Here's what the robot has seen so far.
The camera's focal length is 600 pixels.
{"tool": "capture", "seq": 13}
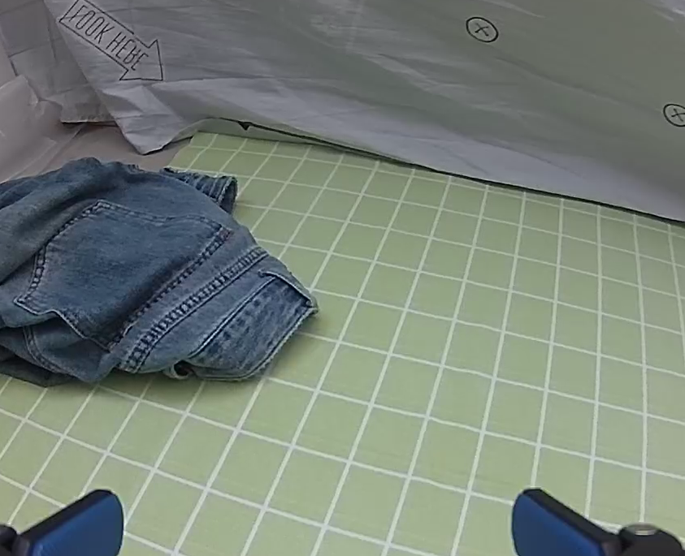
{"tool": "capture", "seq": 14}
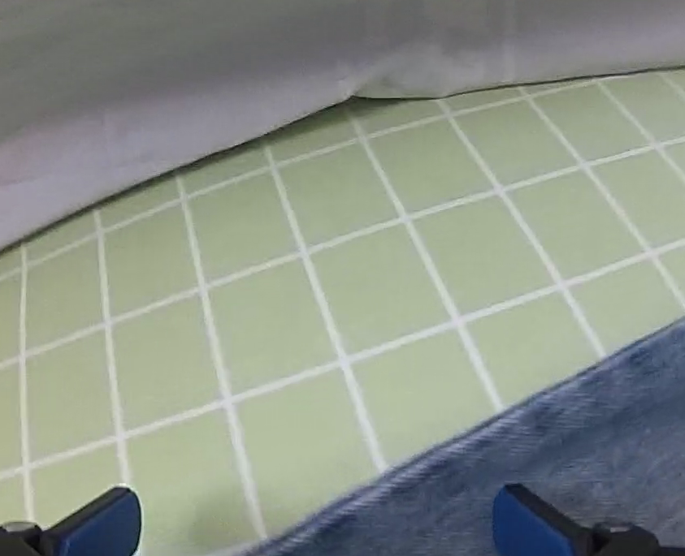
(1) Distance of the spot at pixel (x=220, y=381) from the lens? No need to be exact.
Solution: 18 centimeters
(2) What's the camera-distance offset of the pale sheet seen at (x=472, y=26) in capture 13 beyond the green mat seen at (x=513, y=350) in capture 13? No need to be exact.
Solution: 7 centimeters
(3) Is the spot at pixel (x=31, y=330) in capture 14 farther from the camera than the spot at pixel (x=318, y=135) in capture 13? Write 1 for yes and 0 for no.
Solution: 0
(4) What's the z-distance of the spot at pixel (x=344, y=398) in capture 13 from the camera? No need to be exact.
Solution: 40 centimeters
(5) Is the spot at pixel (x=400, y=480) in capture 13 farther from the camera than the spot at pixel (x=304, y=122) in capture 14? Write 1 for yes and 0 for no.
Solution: 1
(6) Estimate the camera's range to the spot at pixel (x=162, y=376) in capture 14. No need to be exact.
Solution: 19 centimeters
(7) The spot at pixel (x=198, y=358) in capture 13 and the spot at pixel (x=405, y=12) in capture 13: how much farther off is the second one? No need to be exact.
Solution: 12 centimeters
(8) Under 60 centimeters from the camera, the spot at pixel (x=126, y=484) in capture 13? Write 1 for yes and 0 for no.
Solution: 1
